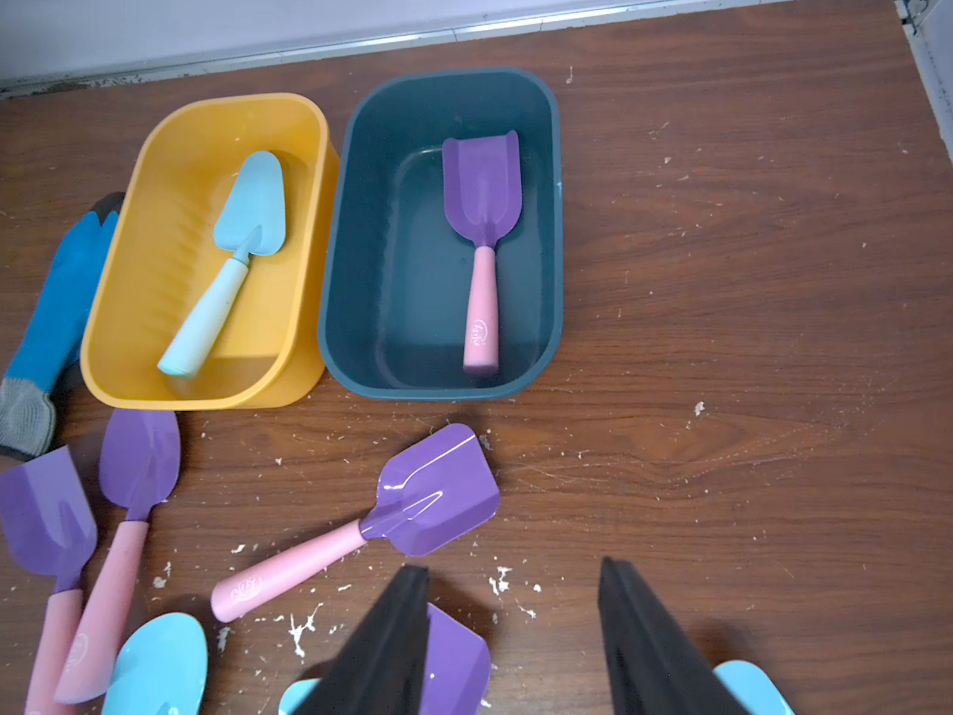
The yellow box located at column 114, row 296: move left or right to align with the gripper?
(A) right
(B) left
A
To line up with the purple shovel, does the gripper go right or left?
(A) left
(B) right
A
